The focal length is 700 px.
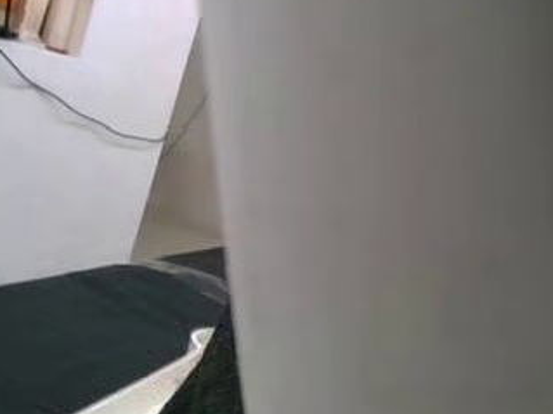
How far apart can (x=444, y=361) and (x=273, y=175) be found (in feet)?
0.067

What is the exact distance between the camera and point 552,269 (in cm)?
4.9

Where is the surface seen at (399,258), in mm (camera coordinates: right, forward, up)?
(10, 54, -4)

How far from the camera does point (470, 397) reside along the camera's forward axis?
0.178ft

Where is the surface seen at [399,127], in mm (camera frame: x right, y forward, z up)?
(9, 51, 6)

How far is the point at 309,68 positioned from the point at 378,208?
0.012 m

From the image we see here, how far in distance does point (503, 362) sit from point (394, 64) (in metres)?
0.024

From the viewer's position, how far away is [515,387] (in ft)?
0.173

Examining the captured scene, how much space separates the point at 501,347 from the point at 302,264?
0.017 meters

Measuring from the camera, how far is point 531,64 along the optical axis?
46 mm

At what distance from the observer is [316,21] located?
0.052 m

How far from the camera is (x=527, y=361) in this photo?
52 mm

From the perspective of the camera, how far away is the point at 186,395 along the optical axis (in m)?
0.079

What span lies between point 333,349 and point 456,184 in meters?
0.018

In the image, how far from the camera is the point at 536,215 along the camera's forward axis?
49mm

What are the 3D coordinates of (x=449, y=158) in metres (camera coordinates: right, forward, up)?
(0.013, 0.050, 0.003)

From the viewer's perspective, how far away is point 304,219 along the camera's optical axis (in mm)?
57
